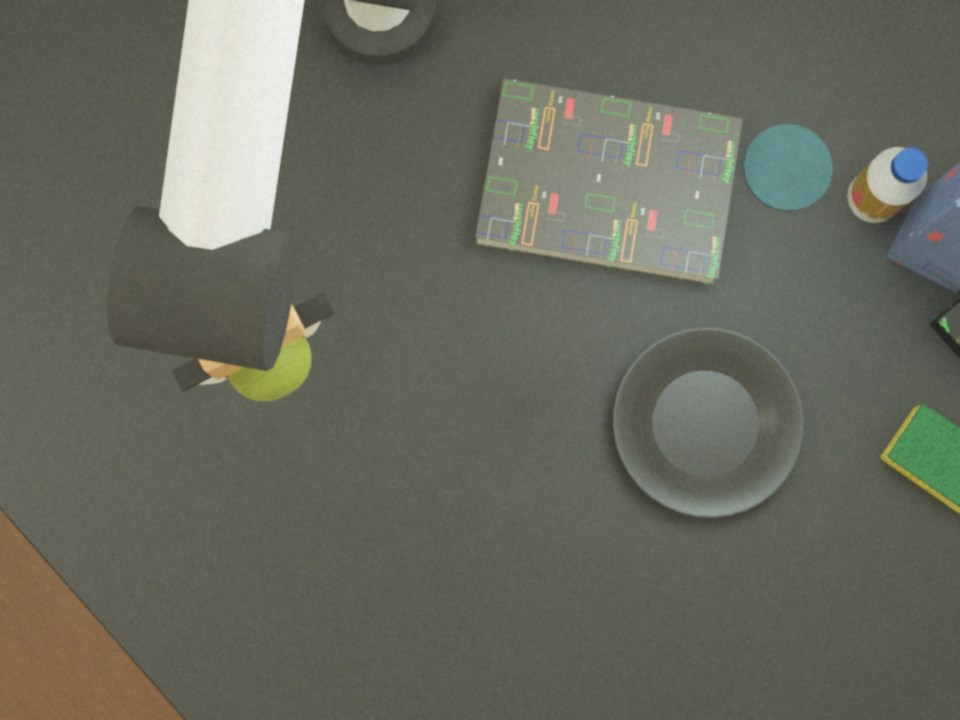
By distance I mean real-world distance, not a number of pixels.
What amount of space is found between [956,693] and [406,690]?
0.519m

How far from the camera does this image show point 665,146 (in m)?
1.384

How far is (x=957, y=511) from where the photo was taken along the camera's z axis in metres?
1.365

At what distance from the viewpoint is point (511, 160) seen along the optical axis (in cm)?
138.2

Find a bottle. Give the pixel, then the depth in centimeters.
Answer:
[888, 184], 131.3 centimeters

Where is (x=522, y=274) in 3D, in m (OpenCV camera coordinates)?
(0.042, -0.084, 1.399)

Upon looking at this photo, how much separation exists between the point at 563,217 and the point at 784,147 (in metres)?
0.236

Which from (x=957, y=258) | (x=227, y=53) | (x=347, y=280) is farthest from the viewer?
(x=347, y=280)

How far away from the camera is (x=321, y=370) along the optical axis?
138.6cm

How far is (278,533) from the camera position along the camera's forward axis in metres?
1.365

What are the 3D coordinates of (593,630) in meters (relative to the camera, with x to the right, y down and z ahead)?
(0.108, 0.257, 1.353)

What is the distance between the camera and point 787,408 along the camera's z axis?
4.480ft

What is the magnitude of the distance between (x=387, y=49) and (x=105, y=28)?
11.40 inches

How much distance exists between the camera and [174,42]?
143.0cm

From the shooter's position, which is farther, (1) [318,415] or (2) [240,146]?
(1) [318,415]

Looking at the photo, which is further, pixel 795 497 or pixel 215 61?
pixel 795 497

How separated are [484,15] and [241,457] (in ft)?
1.648

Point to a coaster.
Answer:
(787,167)

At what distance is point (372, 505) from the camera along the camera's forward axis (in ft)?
4.490
